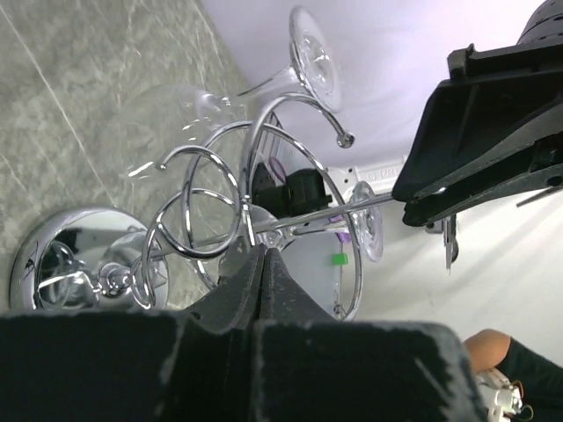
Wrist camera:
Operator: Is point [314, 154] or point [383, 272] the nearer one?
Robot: Point [314, 154].
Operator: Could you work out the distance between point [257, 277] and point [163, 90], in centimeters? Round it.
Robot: About 45 cm apart.
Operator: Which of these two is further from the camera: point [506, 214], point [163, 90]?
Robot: That would be point [506, 214].
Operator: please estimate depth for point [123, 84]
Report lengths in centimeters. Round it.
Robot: Roughly 42 cm.
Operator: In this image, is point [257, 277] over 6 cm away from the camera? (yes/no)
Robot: Yes.
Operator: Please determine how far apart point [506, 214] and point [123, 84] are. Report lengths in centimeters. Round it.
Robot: About 118 cm, straight-line.
